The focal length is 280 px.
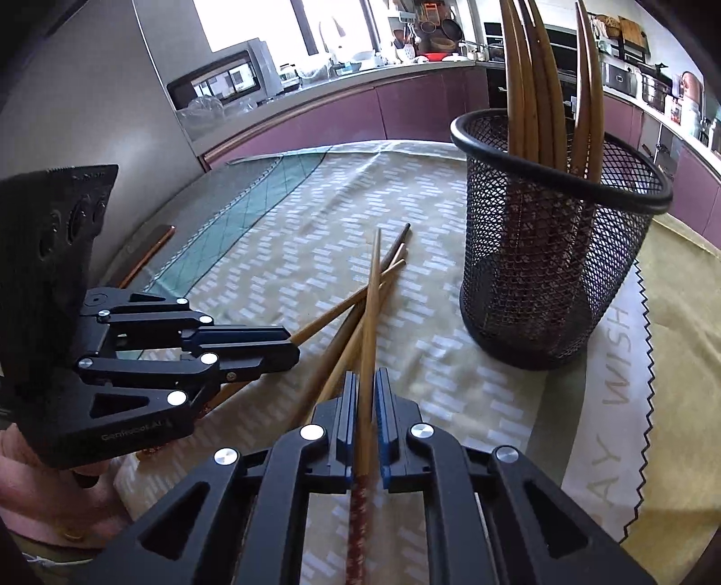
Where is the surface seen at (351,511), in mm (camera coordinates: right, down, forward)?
(-5, 84, 93)

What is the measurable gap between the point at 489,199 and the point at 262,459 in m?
0.111

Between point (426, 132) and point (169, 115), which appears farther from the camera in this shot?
point (426, 132)

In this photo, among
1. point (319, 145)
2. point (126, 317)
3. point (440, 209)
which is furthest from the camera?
point (319, 145)

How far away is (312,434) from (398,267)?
0.121 metres

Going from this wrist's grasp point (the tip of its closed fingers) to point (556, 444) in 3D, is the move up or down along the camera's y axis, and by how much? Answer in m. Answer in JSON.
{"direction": "down", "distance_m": 0.022}

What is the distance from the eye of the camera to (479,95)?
1.488 m

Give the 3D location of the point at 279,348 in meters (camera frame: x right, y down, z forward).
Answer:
(-0.042, 0.018, 0.134)

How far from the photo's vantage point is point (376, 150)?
0.282 m

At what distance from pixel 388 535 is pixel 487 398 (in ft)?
0.244

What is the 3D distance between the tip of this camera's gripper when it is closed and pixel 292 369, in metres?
0.043

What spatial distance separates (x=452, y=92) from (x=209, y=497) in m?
1.975

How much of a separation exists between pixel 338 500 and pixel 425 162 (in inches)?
11.40

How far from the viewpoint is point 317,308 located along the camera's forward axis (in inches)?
6.67

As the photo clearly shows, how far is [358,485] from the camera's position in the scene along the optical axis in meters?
0.100

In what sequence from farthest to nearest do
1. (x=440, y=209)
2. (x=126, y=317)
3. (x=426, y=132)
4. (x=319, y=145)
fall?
(x=426, y=132), (x=319, y=145), (x=440, y=209), (x=126, y=317)

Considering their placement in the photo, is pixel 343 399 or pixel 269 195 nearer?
pixel 343 399

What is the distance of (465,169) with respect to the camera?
0.231m

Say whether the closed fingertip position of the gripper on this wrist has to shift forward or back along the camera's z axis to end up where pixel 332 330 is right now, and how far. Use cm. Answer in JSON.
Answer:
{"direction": "forward", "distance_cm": 2.7}

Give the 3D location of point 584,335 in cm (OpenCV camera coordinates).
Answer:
(10.3, 1.1, 9.7)

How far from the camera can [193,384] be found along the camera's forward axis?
95mm

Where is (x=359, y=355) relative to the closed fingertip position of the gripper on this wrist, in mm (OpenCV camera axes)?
(-3, -14, 11)

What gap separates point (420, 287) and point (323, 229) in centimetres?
10.5

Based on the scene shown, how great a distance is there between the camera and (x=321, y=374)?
0.138 m

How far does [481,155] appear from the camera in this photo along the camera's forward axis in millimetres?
63

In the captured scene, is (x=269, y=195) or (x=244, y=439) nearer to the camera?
(x=244, y=439)

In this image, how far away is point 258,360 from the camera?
12.5 cm
